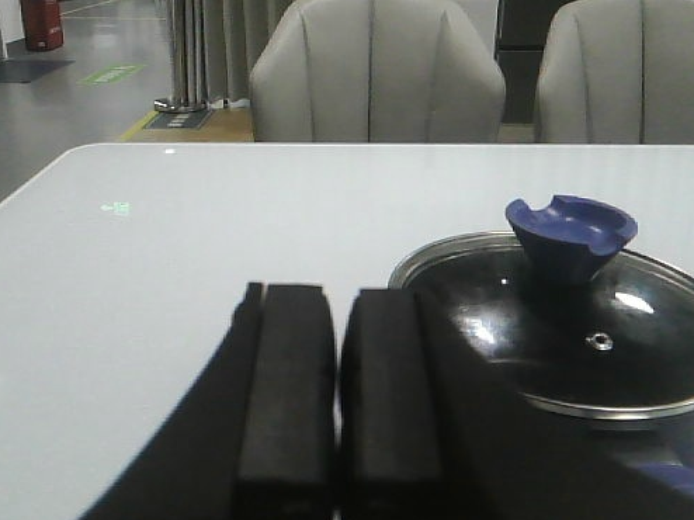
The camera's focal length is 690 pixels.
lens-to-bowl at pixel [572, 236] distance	33.3 cm
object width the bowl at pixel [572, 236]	4.9 cm
